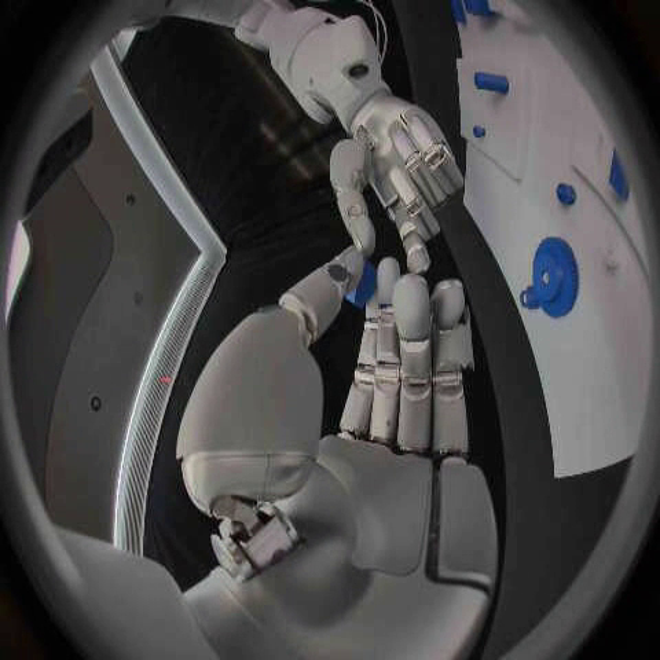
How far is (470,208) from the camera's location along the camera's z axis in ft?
0.879

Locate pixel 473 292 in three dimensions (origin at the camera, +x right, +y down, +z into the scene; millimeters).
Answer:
(321, -68, 348)

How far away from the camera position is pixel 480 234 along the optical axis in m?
0.267

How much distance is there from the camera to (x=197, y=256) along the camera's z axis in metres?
1.234

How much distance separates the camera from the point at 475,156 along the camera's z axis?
0.195 m

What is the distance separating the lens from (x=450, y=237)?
0.447m

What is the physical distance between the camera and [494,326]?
0.855 ft

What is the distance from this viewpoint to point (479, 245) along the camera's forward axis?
282mm

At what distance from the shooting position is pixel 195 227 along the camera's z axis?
1.171m

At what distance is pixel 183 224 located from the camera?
3.524 ft
